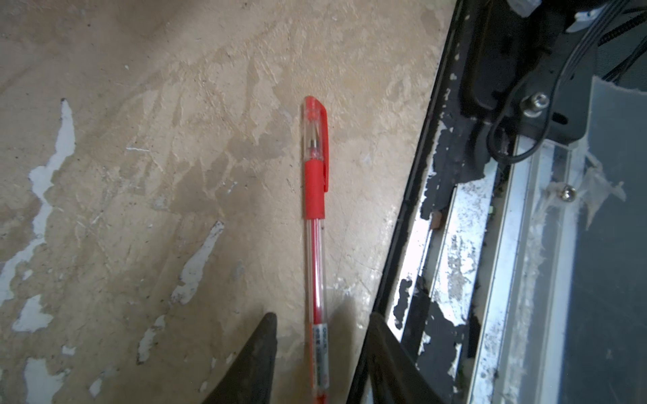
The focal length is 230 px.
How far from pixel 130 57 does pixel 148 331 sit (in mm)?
146

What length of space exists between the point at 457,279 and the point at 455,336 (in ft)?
0.086

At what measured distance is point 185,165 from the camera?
125mm

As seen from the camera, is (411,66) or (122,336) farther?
(411,66)

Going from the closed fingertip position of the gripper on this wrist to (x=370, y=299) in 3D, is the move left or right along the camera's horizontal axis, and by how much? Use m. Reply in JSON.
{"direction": "right", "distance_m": 0.025}

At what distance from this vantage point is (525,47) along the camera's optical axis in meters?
0.140

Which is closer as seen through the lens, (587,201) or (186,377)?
(186,377)

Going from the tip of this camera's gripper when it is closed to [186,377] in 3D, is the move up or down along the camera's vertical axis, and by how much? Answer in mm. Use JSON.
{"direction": "down", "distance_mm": 27}

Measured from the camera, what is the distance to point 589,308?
0.117 m

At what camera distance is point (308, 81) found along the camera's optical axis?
0.140 metres

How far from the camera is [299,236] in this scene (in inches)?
4.77

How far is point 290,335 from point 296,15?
0.592ft

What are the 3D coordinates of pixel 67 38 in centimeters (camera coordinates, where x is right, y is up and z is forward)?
(-15.4, 9.2, 13.7)

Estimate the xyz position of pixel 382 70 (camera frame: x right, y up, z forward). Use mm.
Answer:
(38, 77, 145)

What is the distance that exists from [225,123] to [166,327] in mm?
104

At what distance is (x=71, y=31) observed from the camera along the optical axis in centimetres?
13.8

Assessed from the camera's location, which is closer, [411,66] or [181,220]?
[181,220]

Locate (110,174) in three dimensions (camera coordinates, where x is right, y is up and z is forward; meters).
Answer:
(-0.114, 0.013, 0.122)

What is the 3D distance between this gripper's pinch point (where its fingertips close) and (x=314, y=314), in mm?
16

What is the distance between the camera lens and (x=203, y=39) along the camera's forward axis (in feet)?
0.466

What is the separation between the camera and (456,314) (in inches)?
4.60

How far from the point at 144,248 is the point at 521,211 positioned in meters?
0.204

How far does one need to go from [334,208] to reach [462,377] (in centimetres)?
10.0

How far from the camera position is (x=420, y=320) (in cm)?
11.6

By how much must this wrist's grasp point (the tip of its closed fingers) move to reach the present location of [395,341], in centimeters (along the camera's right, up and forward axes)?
(2.5, 0.5, -1.7)
